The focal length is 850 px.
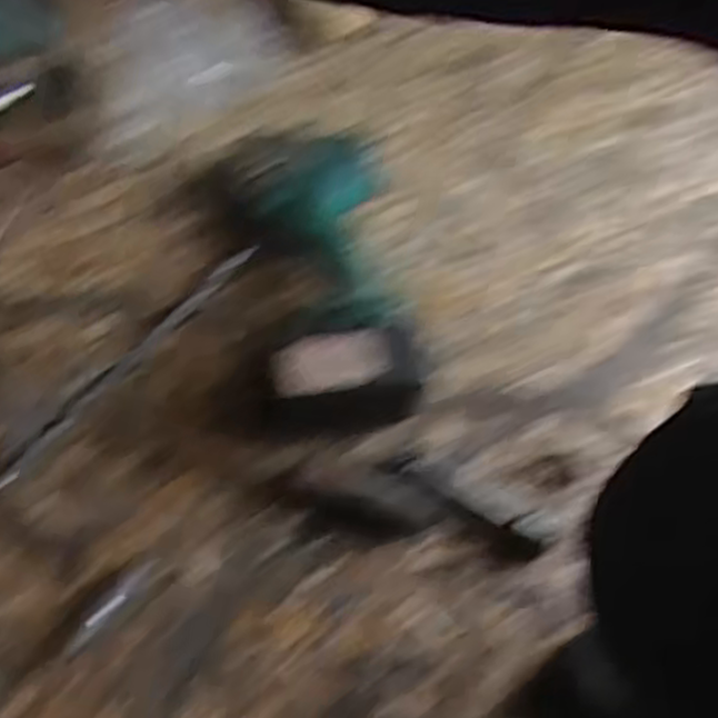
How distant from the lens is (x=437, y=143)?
2.683 ft

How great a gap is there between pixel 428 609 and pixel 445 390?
0.176 meters

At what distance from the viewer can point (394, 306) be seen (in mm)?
719

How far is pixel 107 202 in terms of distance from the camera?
28.49 inches

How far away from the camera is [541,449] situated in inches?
26.87

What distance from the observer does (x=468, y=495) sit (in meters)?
0.646

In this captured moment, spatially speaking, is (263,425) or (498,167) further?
(498,167)

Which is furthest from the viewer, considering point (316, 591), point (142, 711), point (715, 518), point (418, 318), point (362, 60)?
point (362, 60)

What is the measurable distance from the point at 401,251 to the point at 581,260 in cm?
15.1

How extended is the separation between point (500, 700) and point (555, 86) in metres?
0.562

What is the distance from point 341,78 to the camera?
2.691 ft

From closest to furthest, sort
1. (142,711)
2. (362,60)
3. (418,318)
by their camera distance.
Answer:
(142,711), (418,318), (362,60)

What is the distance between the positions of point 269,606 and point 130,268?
0.301 m

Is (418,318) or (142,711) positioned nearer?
(142,711)

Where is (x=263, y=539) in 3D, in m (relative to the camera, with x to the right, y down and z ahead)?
(-0.070, 0.133, 0.611)

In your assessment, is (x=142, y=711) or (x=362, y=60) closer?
(x=142, y=711)

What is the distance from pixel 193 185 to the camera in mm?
722

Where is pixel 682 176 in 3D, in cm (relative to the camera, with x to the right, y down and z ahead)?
(27.7, -15.6, 84.8)

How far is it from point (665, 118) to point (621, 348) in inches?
10.04

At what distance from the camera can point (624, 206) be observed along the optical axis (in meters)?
0.816

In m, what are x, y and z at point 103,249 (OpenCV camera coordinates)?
(-0.215, -0.092, 0.701)

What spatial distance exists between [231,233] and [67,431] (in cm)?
22.3

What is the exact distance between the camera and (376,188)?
30.76 inches
